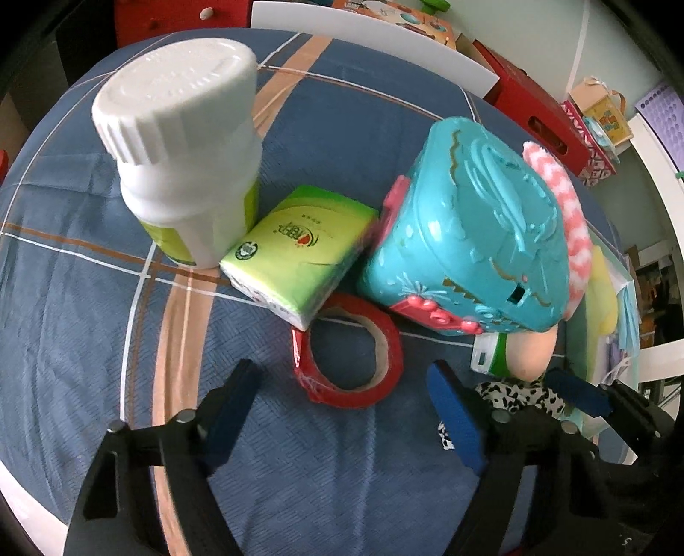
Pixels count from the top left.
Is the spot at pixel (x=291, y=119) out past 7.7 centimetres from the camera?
yes
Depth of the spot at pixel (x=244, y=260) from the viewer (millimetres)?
Looks like 92 millimetres.
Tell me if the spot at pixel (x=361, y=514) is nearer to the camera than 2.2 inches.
no
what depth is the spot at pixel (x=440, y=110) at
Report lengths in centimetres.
Maybe 19.1 centimetres.
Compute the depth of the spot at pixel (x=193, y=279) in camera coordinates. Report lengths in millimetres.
The depth is 105 millimetres.
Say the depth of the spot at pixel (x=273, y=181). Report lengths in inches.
It's 4.9 inches away.
